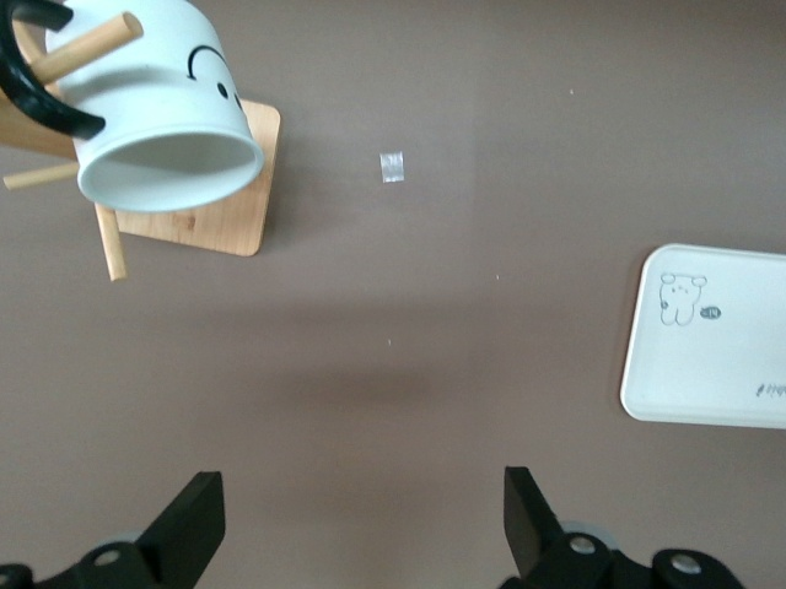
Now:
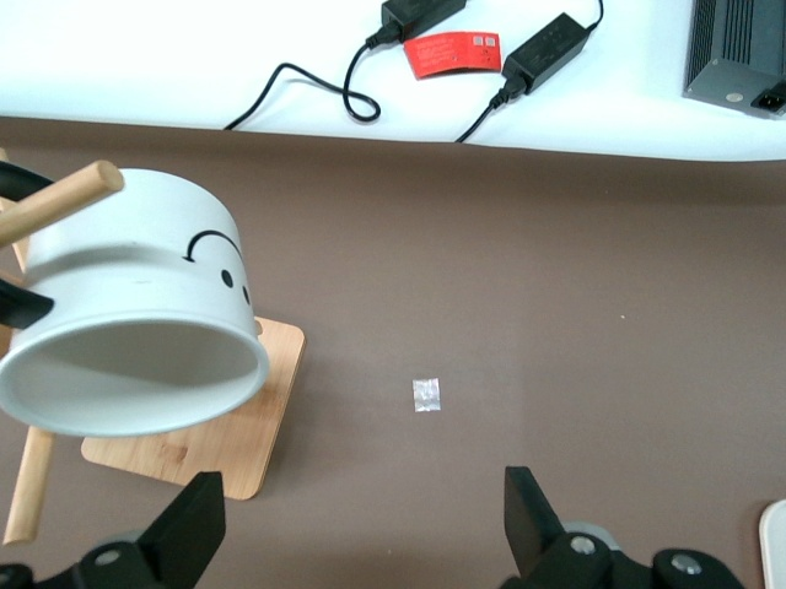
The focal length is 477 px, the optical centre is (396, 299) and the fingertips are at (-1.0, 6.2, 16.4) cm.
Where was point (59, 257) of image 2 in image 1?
[92, 79]
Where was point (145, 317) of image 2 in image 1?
[174, 131]
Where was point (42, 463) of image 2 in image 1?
[113, 230]
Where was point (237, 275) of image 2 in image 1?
[229, 86]
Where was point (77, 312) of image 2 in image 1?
[124, 128]
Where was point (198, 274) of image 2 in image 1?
[201, 89]
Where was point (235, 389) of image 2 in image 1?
[236, 176]
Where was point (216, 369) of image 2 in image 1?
[221, 161]
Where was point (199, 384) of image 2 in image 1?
[207, 172]
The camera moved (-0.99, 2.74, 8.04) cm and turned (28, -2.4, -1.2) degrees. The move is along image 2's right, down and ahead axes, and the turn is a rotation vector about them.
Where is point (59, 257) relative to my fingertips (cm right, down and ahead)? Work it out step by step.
Match in image 1: (92, 79)
Lens distortion: small
Without the rotation = (92, 79) rotated by (-28, 2.4, 1.2) degrees = (147, 323)
Disparity in x = 147 − 59 = 88 px
Pixels from centre = 147 − 396 = -249 px
Depth = (focal length × move right − pixels from centre × move ahead) / disparity = (477 × (-0.99) − (-249) × 8.04) / 88 = (-472.23 − (-2001.96)) / 88 = 1529.73 / 88 = 17.4 cm
Right of the camera ≈ -12.5 cm
Down from the camera ≈ -1.6 cm
From the fingertips = (right, down, depth) − fingertips = (-12.5, -1.6, 17.4) − (-1.0, 6.2, 16.4) = (-11.5, -7.8, 1.0) cm
Between the fingers? no
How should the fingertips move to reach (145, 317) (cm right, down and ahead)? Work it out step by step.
Match in image 1: (174, 131)
Lens distortion: small
Without the rotation = (174, 131) rotated by (-28, 2.4, 1.2) degrees = (209, 368)
Disparity in x = 209 − 145 = 64 px
Pixels from centre = 209 − 396 = -187 px
Depth = (focal length × move right − pixels from centre × move ahead) / disparity = (477 × (-0.99) − (-187) × 8.04) / 64 = (-472.23 − (-1503.48)) / 64 = 1031.25 / 64 = 16.1 cm
Right of the camera = (x − centre x) × depth / focal length = (145 − 396) × 16.1 / 477 = -8.5 cm
Down from the camera = (y − centre y) × depth / focal length = (317 − 299) × 16.1 / 477 = 0.6 cm
From the fingertips = (right, down, depth) − fingertips = (-8.5, 0.6, 16.1) − (-1.0, 6.2, 16.4) = (-7.5, -5.6, -0.3) cm
Between the fingers? no
